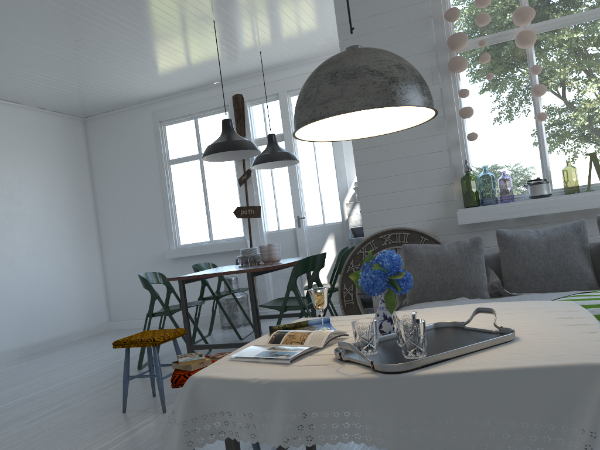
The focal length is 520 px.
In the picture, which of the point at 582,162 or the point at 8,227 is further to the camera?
the point at 8,227

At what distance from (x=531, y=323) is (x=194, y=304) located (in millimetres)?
4122

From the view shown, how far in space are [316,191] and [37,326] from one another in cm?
452

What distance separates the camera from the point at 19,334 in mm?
7289

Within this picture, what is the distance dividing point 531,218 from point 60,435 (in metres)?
3.99

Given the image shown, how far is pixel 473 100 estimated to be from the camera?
4.54 meters

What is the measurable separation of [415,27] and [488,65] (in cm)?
73

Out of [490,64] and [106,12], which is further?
[106,12]

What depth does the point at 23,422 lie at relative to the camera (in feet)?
13.3

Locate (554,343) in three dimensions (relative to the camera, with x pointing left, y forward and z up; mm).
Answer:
(-835, 1708, -357)

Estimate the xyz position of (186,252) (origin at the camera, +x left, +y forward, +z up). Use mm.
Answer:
(1787, 8146, -279)

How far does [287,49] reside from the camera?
22.8 feet

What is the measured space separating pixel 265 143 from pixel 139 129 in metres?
2.29

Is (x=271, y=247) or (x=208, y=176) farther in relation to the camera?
(x=208, y=176)

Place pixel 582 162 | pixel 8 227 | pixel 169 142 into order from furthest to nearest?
pixel 169 142
pixel 8 227
pixel 582 162

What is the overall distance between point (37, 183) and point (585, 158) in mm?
7301

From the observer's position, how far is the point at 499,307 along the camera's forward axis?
2.43 m

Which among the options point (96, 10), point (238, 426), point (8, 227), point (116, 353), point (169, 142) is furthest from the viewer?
point (169, 142)

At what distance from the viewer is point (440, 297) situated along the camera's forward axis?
3.95 meters

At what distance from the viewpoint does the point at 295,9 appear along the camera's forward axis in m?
5.76

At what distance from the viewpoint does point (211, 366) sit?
1.98 metres

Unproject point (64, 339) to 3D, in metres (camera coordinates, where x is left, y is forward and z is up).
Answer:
(3.62, 7.98, -1.61)

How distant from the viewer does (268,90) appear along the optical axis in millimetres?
7689
